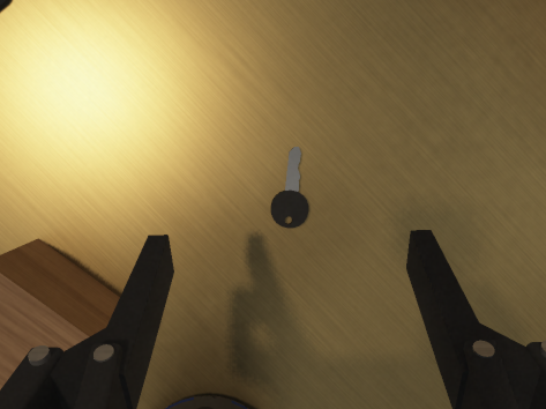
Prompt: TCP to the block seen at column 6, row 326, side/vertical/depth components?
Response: Left 11.0 cm; down 5.1 cm; forward 1.5 cm

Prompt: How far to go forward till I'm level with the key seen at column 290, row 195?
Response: 9.1 cm

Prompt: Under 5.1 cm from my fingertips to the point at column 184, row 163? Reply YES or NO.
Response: NO

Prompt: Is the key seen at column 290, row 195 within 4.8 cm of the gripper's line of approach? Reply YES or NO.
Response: YES

